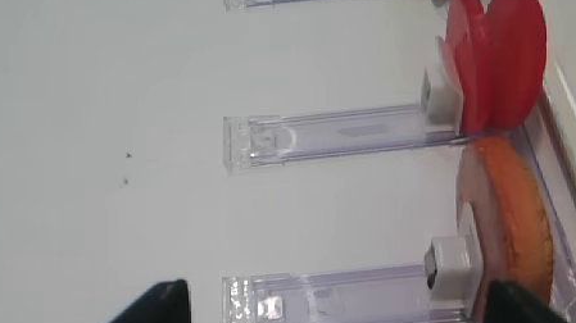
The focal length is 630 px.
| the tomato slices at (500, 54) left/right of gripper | Right |
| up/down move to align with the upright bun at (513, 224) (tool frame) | Down: 4.3 centimetres |
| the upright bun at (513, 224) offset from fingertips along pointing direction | 11.6 centimetres |
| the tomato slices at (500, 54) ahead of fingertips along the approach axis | 22.6 centimetres |
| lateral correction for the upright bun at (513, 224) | Right |
